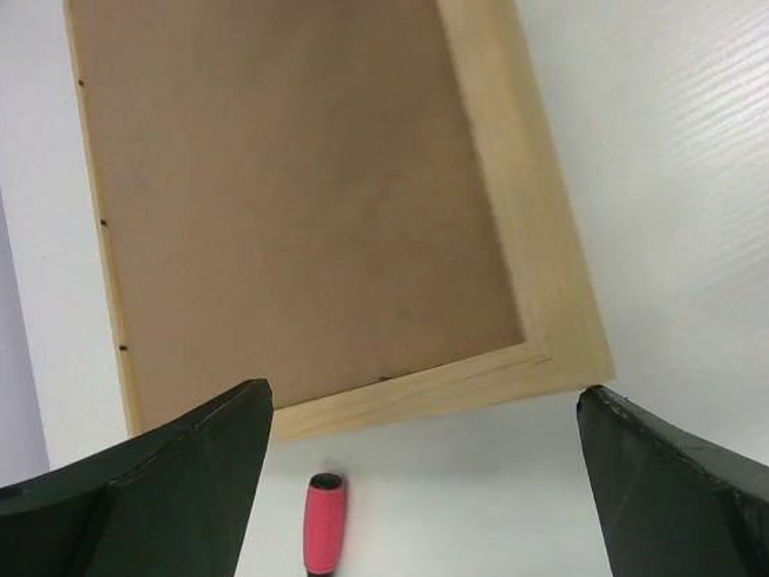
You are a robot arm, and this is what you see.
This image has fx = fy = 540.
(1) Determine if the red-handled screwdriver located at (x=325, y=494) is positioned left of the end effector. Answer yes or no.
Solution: Yes.
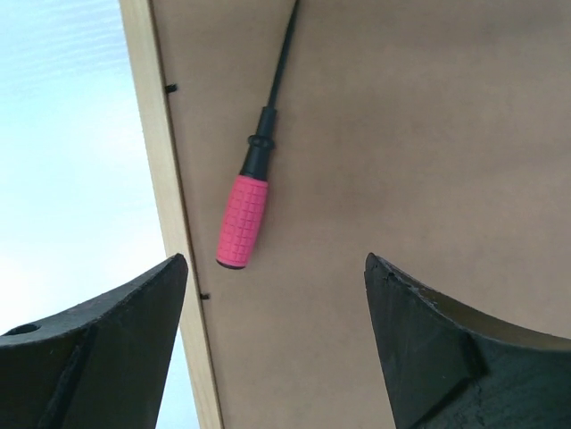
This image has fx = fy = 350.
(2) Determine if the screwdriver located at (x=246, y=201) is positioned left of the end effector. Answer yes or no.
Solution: Yes.
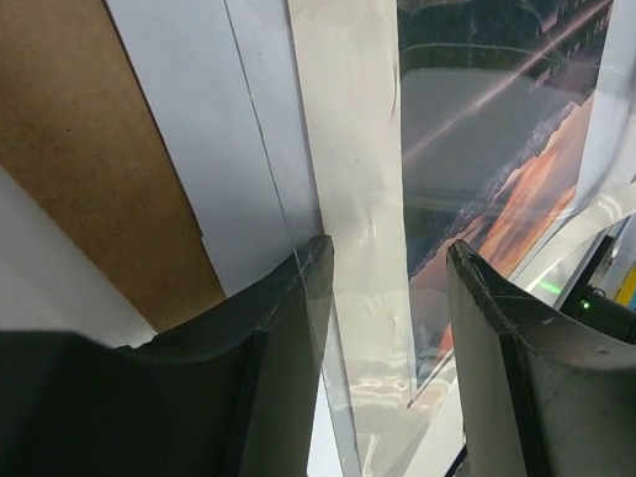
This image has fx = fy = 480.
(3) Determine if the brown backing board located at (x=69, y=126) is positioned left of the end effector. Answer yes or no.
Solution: Yes.
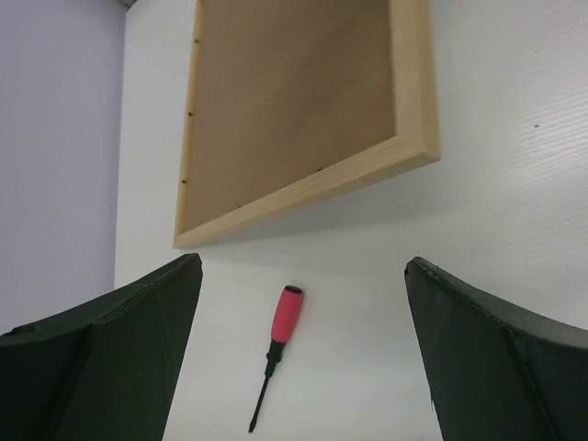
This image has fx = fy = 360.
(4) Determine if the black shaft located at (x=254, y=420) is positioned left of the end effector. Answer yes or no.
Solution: Yes.
